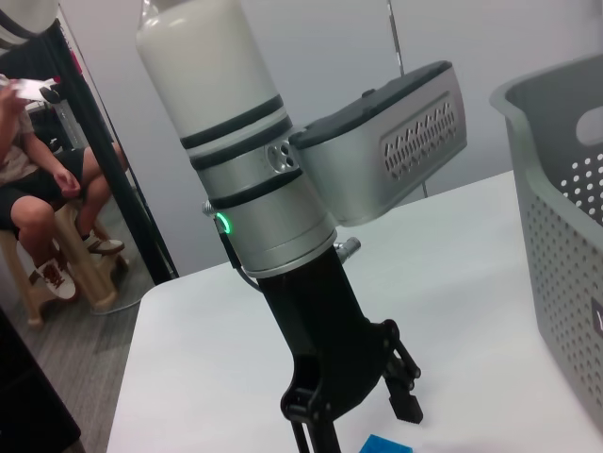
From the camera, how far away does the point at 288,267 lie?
0.893ft

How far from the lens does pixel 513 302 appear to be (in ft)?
1.563

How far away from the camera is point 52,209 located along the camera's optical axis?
1.953 meters

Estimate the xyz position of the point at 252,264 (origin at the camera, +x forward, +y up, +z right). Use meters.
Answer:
(0.278, -0.017, -0.027)

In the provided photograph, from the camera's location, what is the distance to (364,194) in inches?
9.81

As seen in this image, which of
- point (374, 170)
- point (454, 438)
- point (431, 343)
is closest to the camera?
point (374, 170)

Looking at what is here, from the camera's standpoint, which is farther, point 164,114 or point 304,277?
point 164,114

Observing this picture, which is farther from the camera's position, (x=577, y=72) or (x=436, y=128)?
(x=577, y=72)

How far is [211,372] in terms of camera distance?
507mm

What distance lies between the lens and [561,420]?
0.365 m

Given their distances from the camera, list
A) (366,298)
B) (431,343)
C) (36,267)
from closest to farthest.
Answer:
1. (431,343)
2. (366,298)
3. (36,267)

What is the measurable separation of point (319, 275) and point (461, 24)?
0.518m

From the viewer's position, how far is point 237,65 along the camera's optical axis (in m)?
0.248

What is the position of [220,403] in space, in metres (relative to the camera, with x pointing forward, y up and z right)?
(0.468, -0.141, -0.071)

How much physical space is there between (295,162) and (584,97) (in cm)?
24.5

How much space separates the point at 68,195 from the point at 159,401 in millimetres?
1713

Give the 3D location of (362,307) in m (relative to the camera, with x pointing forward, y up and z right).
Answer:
(0.529, -0.072, 0.051)

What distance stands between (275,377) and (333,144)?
286 millimetres

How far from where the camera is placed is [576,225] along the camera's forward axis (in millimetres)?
282

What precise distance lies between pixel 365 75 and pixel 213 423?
455 mm

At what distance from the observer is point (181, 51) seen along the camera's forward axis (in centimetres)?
24.1

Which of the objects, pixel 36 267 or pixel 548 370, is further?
pixel 36 267

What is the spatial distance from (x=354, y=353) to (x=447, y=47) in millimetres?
510
